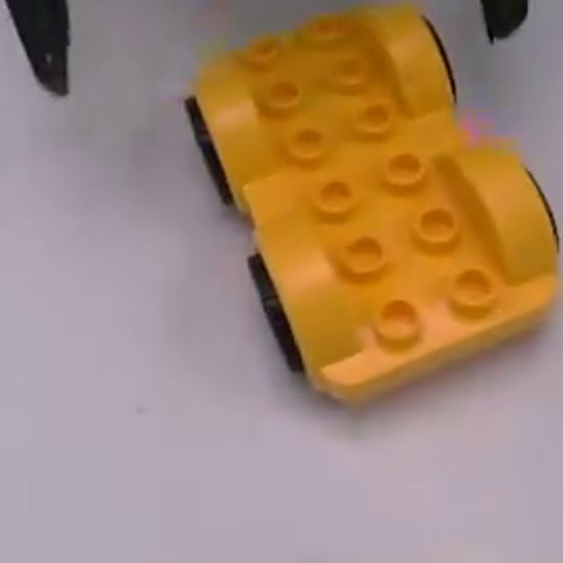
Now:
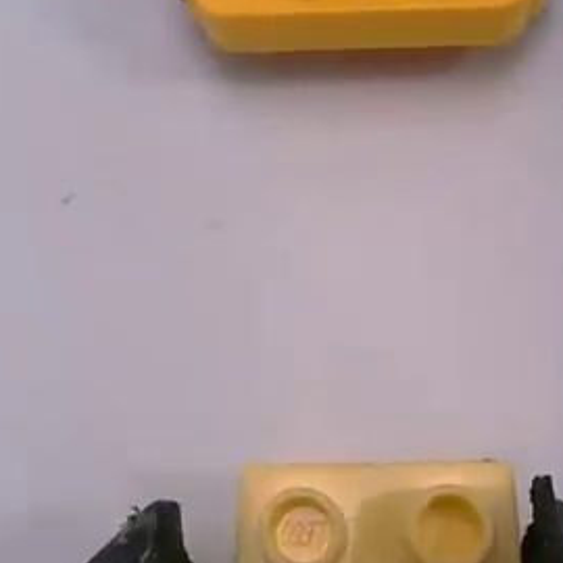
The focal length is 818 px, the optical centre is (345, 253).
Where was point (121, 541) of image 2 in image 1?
on the gripper
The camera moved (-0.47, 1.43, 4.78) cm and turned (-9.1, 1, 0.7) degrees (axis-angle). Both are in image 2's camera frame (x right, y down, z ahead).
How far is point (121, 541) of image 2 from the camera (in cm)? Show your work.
In image 1: it moves with the camera, so can't triangulate
Estimated depth ≈ 8.0 cm
